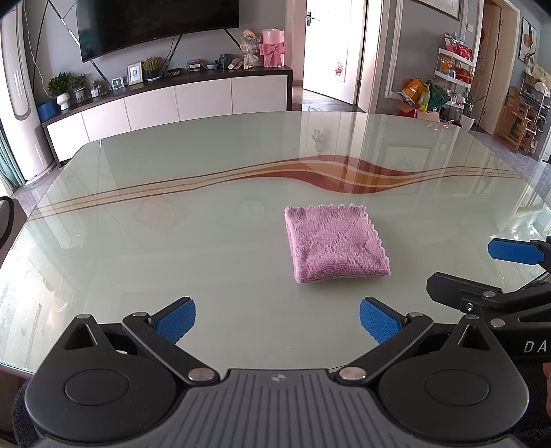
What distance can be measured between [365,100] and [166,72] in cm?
180.0

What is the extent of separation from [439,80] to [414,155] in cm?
229.8

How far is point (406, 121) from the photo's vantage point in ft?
2.324

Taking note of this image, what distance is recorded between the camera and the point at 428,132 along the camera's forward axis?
0.659 m

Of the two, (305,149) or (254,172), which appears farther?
(305,149)

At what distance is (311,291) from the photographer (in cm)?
27.4

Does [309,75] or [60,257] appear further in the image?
[309,75]

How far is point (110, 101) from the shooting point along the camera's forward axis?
131.9 cm

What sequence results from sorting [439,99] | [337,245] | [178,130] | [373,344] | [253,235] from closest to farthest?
[373,344] → [337,245] → [253,235] → [178,130] → [439,99]

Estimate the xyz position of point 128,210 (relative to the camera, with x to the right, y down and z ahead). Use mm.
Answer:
(-240, -51, 371)

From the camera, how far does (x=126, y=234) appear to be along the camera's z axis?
1.087 feet

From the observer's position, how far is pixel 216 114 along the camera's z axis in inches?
62.69

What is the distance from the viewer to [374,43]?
1.643 metres

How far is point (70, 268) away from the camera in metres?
0.284

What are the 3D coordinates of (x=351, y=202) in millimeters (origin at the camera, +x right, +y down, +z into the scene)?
(117, -60, 384)

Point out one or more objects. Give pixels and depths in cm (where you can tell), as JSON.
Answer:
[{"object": "pink knitted towel", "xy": [334, 245], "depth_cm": 29.3}, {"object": "glass table", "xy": [172, 241]}, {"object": "white TV cabinet", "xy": [172, 103], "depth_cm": 146.3}, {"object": "open door", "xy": [331, 48], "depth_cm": 209.0}]

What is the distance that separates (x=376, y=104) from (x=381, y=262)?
235.5 cm

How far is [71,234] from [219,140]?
0.367m
